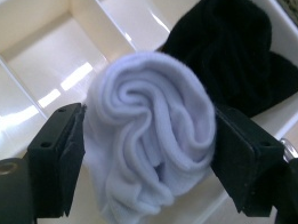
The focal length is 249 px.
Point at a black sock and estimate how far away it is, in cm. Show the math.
Location: (229, 54)
Edges: (190, 10), (283, 99)
Span in pixels = sqrt((283 - 190)^2 + (99 - 10)^2) = 129 px
Actual span ≈ 6.3 cm
Depth = focal length * actual span / span in pixels = 249 * 6.3 / 129 = 12.2 cm
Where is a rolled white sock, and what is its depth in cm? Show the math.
Location: (147, 134)
Edges: (102, 71), (181, 195)
Span in pixels = sqrt((181 - 102)^2 + (195 - 71)^2) = 147 px
Actual span ≈ 5.7 cm
Depth = focal length * actual span / span in pixels = 249 * 5.7 / 147 = 9.7 cm
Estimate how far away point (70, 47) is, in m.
0.17
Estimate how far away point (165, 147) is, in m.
0.10
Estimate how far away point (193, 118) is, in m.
0.10
